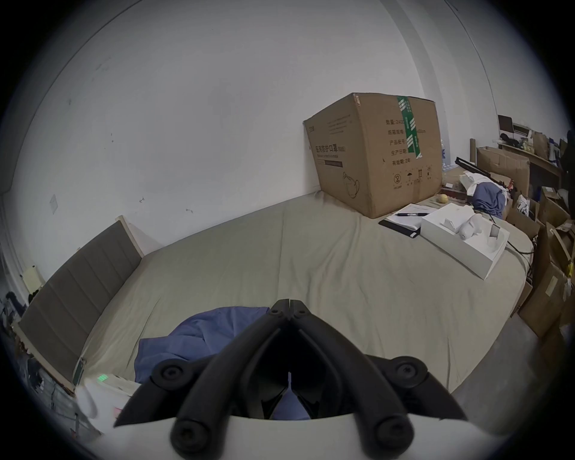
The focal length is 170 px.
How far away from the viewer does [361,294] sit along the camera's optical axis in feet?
1.173

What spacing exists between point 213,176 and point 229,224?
0.334 meters

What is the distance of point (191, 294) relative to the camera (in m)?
0.514

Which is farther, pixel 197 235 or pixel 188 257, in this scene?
pixel 197 235

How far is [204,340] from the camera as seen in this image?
328 millimetres

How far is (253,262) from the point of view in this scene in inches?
23.45

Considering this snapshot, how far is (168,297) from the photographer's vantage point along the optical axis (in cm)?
51.7

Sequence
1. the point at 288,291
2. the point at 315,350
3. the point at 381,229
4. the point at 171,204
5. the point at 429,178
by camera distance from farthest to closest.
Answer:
the point at 171,204
the point at 429,178
the point at 381,229
the point at 288,291
the point at 315,350

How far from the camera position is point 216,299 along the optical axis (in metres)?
0.466

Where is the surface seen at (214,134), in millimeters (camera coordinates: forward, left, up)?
(903, 456, 600)

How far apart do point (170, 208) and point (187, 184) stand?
0.220m

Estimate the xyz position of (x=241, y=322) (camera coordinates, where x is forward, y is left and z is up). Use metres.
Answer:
(0.360, 0.109, -0.221)

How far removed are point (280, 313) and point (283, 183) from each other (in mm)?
1098

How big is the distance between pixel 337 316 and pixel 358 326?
5.2cm

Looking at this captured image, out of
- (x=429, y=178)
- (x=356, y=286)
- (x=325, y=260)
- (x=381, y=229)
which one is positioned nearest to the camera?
(x=356, y=286)

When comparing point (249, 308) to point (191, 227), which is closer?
point (249, 308)

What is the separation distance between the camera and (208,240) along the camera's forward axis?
89.7cm

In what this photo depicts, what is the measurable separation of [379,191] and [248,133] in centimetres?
83.6

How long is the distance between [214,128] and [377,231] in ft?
3.488

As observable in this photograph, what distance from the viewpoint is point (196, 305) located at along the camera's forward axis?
456 mm

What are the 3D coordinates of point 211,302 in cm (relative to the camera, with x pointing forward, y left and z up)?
(45.6, 23.0, -22.0)

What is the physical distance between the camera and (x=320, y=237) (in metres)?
0.627

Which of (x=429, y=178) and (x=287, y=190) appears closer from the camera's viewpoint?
(x=429, y=178)
